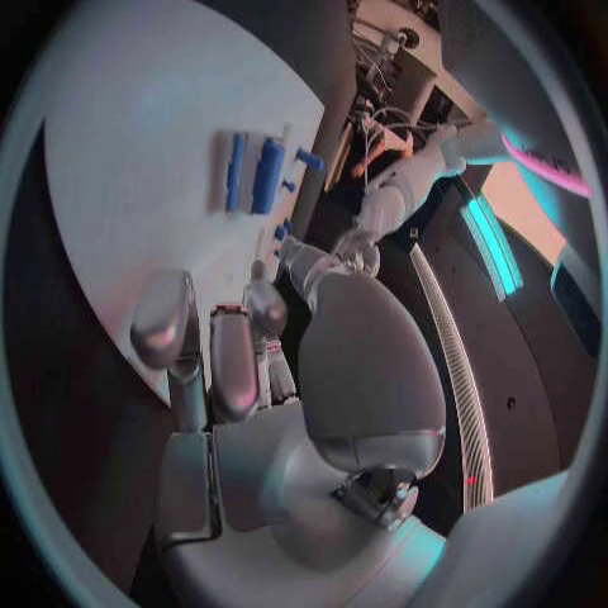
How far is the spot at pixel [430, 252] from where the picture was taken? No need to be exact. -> Estimated at 2001 mm.
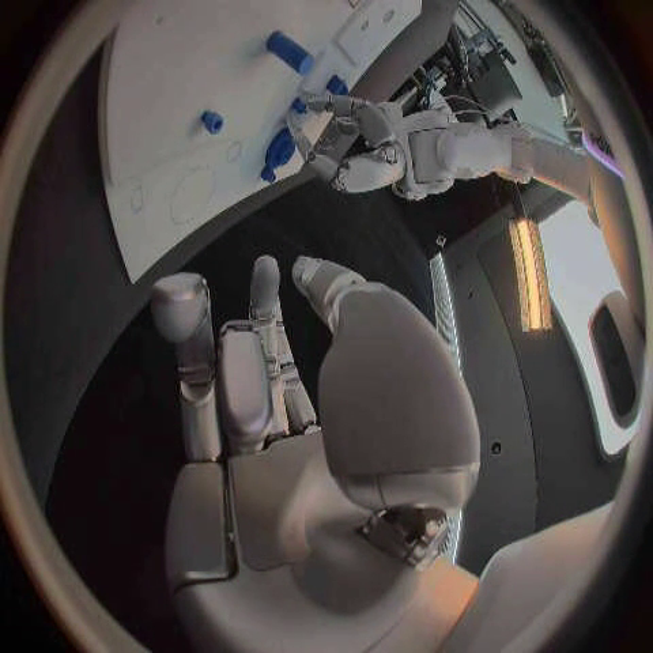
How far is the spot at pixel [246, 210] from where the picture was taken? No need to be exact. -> Estimated at 359 mm.
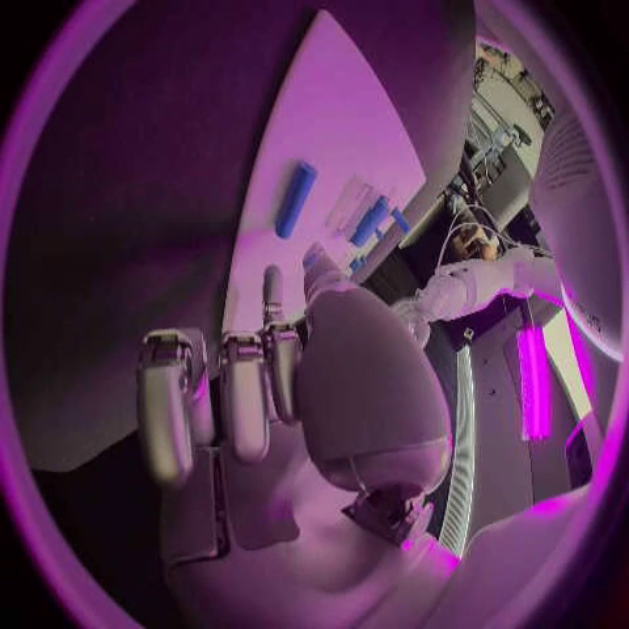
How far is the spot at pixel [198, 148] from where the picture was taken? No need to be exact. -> Estimated at 62 mm.
